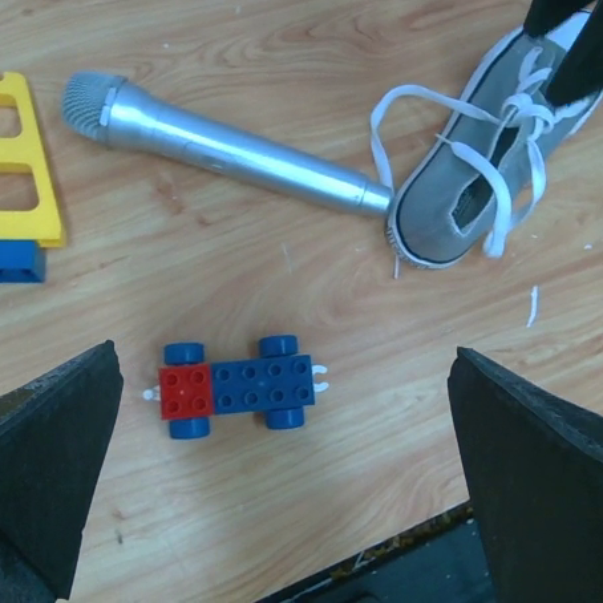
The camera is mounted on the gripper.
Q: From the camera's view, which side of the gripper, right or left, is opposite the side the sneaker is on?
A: left
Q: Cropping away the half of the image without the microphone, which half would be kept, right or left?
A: left
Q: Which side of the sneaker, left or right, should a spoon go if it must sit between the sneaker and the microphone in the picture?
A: left
